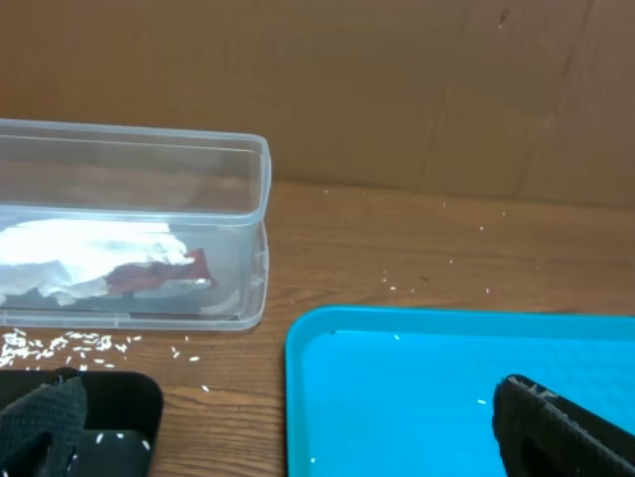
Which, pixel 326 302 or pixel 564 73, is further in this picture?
pixel 564 73

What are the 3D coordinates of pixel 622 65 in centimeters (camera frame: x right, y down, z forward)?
(38.0, -21.6, 55.6)

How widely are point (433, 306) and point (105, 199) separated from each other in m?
0.37

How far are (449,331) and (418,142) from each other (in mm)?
307

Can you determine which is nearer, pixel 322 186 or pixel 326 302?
pixel 326 302

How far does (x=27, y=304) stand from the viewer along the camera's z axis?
0.32 m

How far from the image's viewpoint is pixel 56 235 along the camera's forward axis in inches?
11.36

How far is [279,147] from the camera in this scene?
0.59m

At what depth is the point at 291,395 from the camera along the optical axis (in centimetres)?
28.3

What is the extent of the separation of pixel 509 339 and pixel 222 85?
438 mm

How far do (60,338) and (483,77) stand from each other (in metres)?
0.55

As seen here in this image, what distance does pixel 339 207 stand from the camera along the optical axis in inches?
22.10

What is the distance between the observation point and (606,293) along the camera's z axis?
453 mm

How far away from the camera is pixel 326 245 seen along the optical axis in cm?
47.5

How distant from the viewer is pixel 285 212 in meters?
0.53

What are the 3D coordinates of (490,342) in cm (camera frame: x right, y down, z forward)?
(14.3, 8.6, 36.4)

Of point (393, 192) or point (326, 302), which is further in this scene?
point (393, 192)
